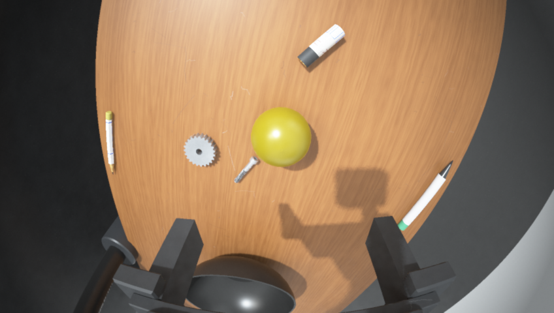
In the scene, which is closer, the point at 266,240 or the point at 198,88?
the point at 198,88

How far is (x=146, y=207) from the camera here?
0.289m

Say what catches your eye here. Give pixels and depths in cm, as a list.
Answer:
- bolt [246, 168]: 24.2 cm
- pencil [110, 139]: 22.6 cm
- ball [281, 137]: 17.3 cm
- bowl [240, 289]: 37.2 cm
- gear [204, 145]: 22.6 cm
- battery [321, 45]: 17.4 cm

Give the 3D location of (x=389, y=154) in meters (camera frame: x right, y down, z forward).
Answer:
(0.139, -0.002, 0.240)

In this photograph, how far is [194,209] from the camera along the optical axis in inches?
11.22

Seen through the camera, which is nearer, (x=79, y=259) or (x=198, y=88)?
(x=198, y=88)

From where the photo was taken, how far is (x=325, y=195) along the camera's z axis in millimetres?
268

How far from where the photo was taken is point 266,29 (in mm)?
179

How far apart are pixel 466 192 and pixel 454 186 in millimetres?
203

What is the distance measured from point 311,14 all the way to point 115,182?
35.1cm

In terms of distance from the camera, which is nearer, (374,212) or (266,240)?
(374,212)

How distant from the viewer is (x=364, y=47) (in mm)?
184

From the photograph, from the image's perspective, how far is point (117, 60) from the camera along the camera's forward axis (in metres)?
0.186

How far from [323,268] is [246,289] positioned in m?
0.161

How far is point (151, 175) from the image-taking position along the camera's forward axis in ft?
0.850

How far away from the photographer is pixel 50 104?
1.048ft

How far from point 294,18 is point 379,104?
126 millimetres

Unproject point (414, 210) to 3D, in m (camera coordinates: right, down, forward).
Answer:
(0.208, 0.082, 0.270)
